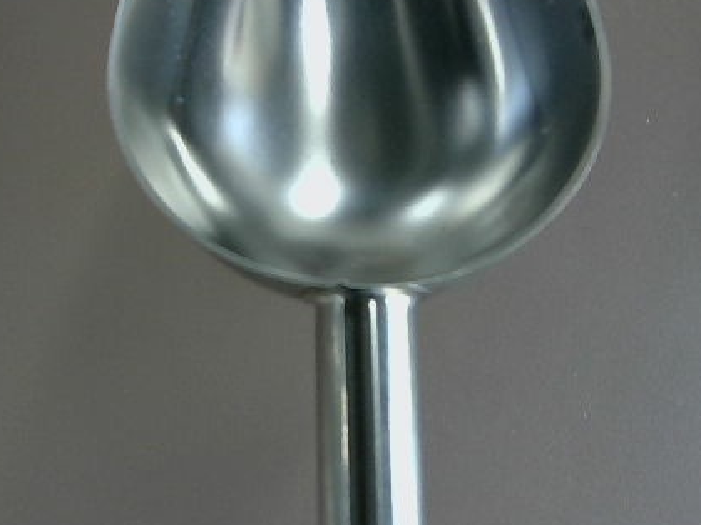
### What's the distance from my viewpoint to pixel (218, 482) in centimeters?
30.5 cm

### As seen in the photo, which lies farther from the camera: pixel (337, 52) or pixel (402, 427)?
pixel (337, 52)

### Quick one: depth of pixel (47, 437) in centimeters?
30.5 cm

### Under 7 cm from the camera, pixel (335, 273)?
no

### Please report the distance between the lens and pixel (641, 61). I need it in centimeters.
31.9 cm

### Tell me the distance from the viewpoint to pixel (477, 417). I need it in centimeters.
31.0 cm

